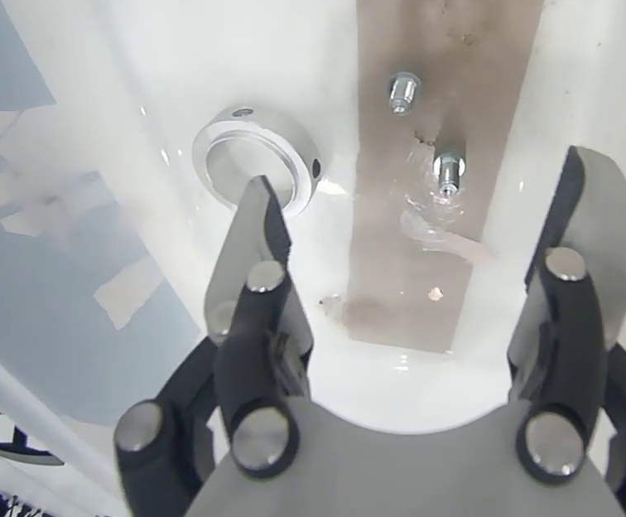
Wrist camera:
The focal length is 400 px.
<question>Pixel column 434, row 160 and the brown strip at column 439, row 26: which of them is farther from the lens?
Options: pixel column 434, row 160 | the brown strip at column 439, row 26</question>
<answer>pixel column 434, row 160</answer>
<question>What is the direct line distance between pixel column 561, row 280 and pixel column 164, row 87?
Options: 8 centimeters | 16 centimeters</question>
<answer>16 centimeters</answer>
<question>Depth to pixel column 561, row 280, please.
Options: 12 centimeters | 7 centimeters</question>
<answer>7 centimeters</answer>
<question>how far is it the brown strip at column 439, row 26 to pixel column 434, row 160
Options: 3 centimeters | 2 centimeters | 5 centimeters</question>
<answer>5 centimeters</answer>
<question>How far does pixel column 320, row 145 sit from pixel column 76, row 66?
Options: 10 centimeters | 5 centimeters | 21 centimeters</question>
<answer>10 centimeters</answer>
